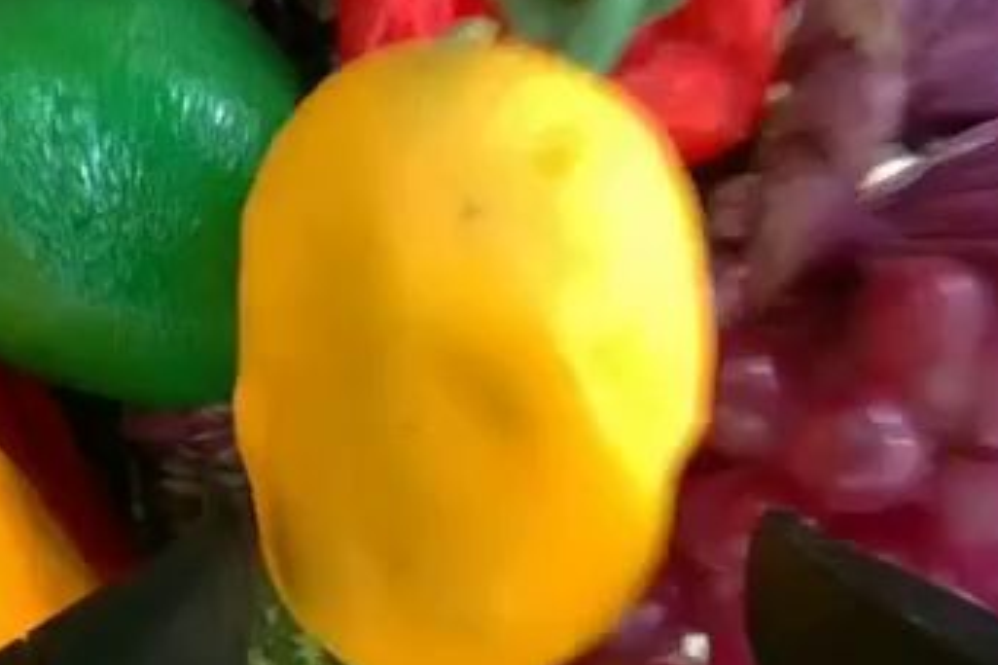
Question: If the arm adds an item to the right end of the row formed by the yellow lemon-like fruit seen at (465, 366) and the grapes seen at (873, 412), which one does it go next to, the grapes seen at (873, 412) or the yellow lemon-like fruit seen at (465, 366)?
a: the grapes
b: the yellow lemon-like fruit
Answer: a

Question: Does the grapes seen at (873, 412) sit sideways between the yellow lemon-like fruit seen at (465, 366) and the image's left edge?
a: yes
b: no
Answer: b

